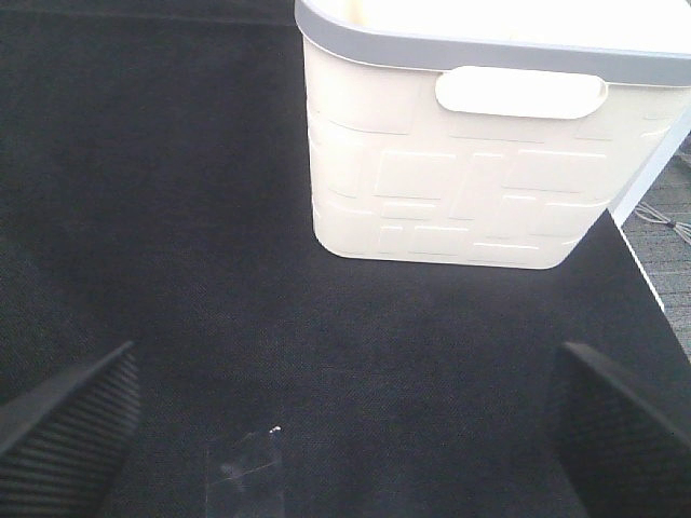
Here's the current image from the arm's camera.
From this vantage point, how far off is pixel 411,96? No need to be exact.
I'd estimate 30 centimeters.
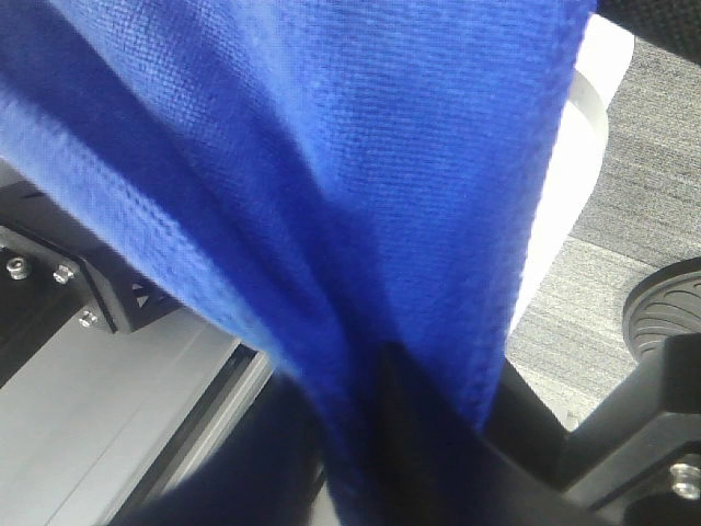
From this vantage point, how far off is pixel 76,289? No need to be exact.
I'd estimate 26 centimeters.
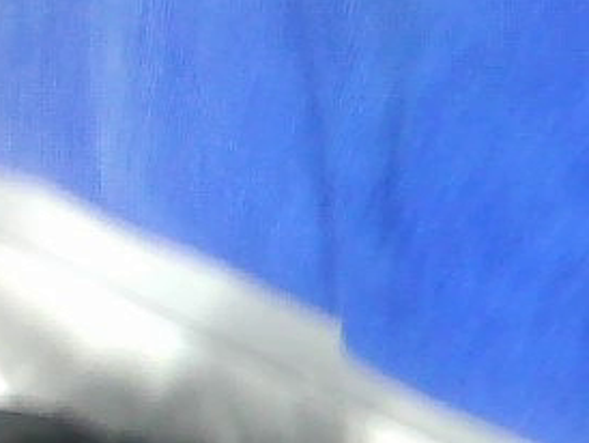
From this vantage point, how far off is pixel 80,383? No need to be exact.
I'd estimate 57 centimeters.
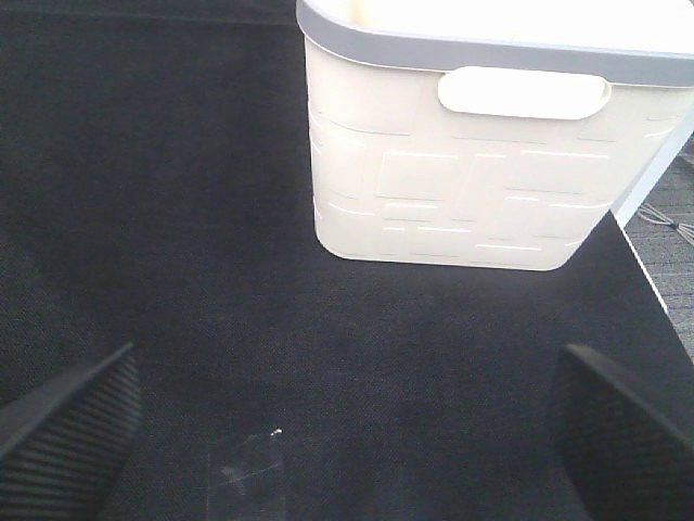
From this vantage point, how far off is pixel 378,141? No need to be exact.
I'd estimate 33 centimeters.
